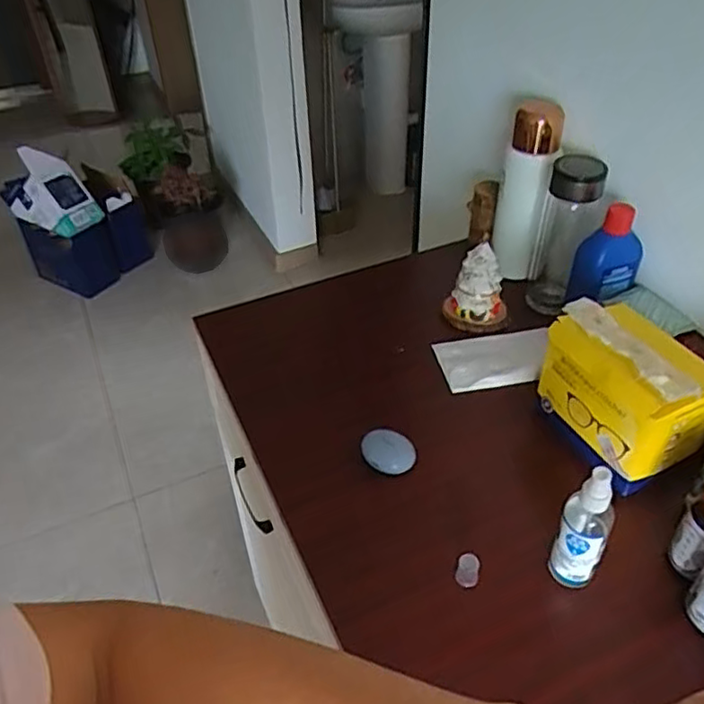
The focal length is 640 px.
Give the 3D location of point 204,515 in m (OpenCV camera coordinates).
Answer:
(-0.368, 0.409, 1.585)

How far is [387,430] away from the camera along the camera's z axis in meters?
0.673

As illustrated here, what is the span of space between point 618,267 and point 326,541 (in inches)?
18.68

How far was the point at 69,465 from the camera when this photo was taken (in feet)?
5.459

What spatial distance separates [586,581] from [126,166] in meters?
2.112

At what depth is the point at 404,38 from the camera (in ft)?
8.503

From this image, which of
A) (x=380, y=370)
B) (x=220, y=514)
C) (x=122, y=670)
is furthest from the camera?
(x=220, y=514)

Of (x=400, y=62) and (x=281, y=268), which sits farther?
(x=400, y=62)

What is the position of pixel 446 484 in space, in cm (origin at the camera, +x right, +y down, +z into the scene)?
(9.8, 13.7, 65.9)

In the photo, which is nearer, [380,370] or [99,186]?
[380,370]

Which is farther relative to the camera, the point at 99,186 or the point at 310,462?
the point at 99,186

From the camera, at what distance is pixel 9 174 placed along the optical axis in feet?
6.359

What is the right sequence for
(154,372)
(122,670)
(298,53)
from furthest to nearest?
1. (298,53)
2. (154,372)
3. (122,670)

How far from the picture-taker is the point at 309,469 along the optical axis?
2.184ft

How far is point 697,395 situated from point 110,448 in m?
1.480

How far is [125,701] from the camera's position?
0.262 metres

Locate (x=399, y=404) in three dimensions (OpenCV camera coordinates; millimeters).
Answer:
(55, 61, 741)

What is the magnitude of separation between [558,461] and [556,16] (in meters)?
0.989

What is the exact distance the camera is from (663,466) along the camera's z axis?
0.634 m

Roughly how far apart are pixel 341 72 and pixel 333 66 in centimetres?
6.1

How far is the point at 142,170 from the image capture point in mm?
2221

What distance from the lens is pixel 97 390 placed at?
184.0 centimetres

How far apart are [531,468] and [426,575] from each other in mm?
168
